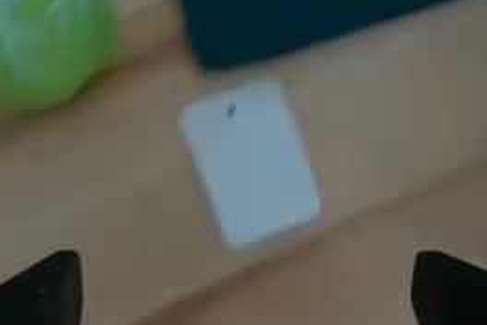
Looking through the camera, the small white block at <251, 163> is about 19.7 cm away.
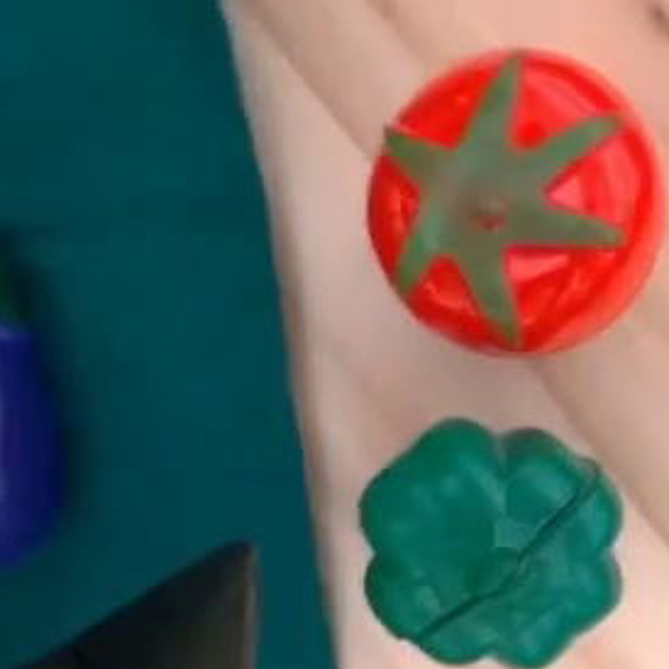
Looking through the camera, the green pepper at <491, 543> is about 13.8 cm away.
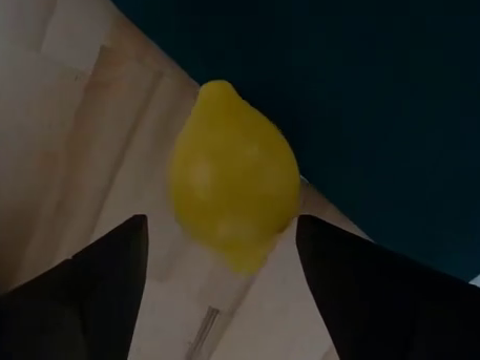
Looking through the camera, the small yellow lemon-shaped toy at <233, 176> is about 10.5 cm away.
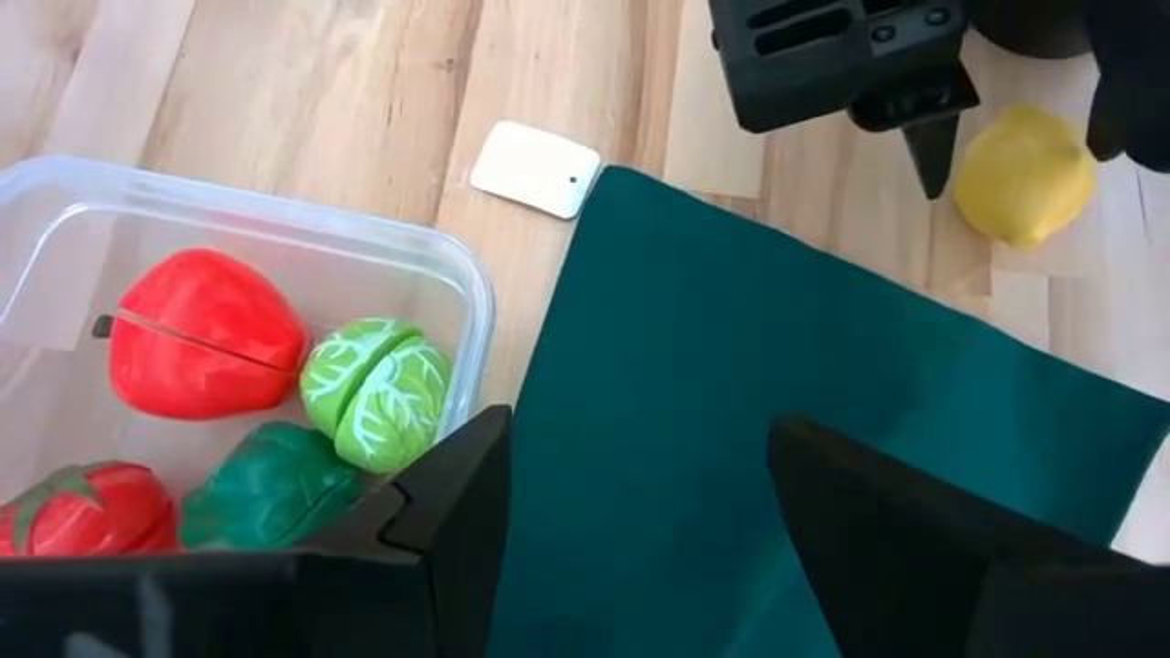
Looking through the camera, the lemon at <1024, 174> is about 21.9 cm away.
